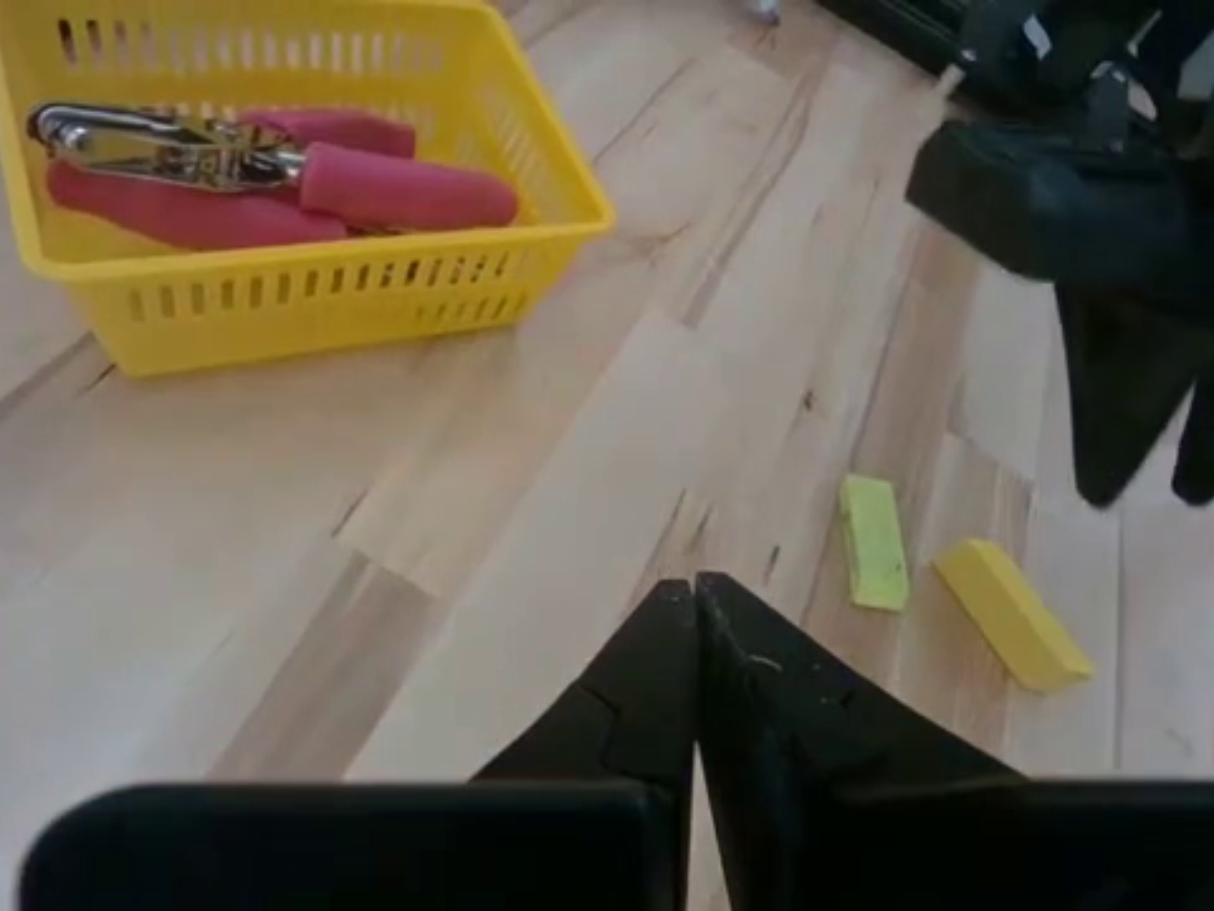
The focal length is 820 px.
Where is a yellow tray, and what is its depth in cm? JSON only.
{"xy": [418, 61], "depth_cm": 29.3}
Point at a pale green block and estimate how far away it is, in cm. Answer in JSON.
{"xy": [878, 570], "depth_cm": 28.4}
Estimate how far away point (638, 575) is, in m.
0.257
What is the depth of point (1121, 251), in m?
0.162
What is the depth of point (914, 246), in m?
0.408
